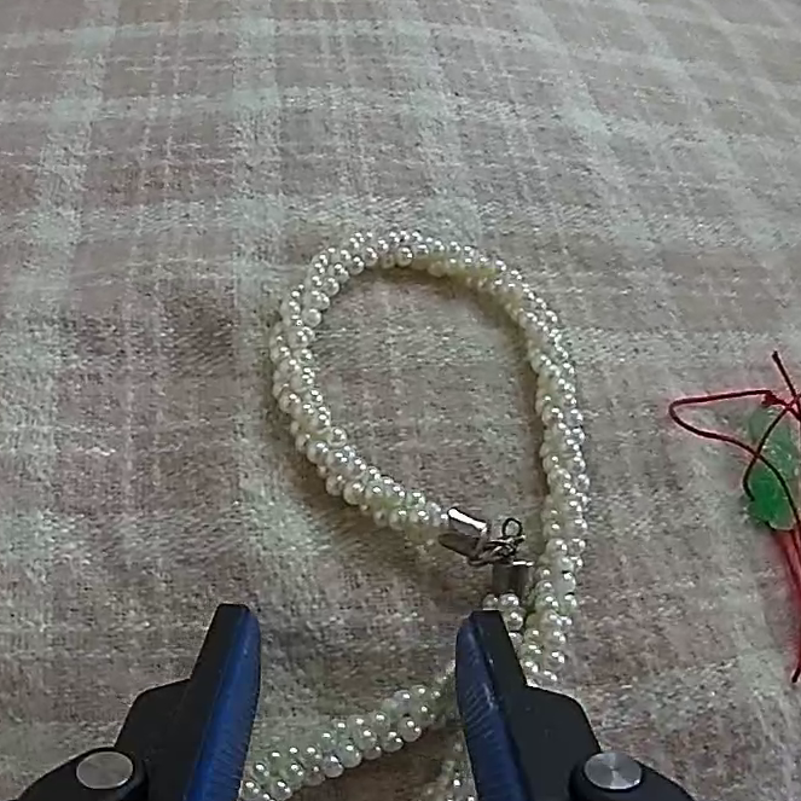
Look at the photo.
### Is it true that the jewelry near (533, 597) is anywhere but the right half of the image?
no

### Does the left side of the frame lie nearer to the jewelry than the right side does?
no

